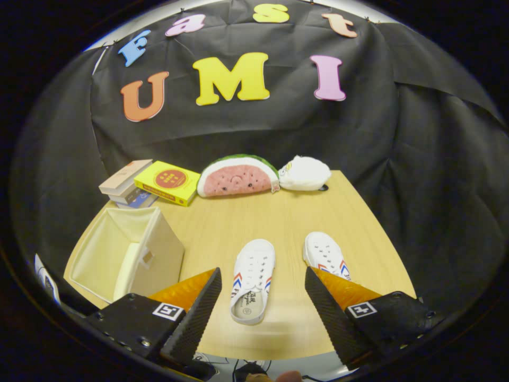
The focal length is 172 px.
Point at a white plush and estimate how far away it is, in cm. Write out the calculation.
Pixel: (305, 173)
Opposite edges: (278, 173), (331, 173)
Span in the image = 331 - 278 = 53 px
Physical span ≈ 20.0 cm
Depth = focal length * physical span / span in the image = 172 * 20.0 / 53 = 64.9 cm
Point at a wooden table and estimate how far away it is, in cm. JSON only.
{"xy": [283, 223], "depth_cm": 49.3}
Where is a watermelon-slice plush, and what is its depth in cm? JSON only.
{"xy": [240, 176], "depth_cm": 58.8}
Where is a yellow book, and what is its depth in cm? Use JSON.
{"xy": [168, 182], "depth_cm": 59.1}
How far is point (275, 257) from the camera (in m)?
0.384
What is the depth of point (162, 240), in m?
0.304
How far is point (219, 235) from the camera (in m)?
0.451
